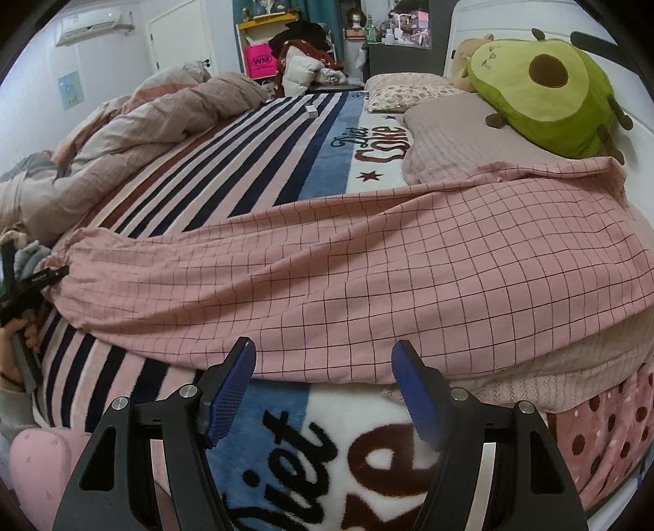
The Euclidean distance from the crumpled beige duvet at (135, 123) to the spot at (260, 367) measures 84.1 centimetres.
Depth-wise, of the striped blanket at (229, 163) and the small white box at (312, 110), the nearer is the striped blanket.
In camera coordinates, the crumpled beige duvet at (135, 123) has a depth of 51.2 centimetres.
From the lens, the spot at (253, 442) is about 14.7 centimetres away.
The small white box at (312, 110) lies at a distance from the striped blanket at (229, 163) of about 37.8 centimetres.
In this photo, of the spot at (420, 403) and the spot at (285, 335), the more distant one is the spot at (285, 335).
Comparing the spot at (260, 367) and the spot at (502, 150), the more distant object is the spot at (502, 150).
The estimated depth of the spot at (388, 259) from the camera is 18.6 centimetres.
